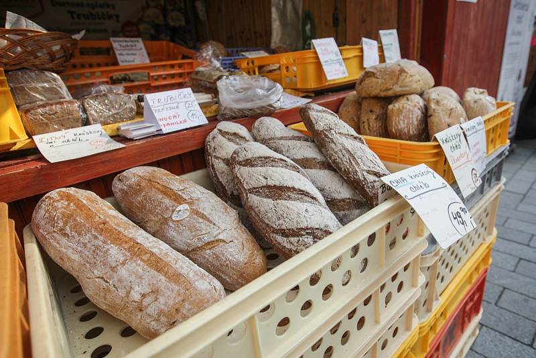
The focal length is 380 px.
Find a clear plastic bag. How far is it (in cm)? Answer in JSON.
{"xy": [248, 96], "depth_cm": 97.6}
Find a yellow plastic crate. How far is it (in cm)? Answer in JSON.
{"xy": [307, 68], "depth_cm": 117.8}
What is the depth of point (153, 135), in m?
0.841
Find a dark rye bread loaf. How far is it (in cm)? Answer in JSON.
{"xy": [280, 200], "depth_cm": 68.3}
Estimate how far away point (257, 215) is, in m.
0.689
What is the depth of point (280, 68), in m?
1.255
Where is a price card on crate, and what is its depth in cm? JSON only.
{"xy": [433, 202], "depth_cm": 65.0}
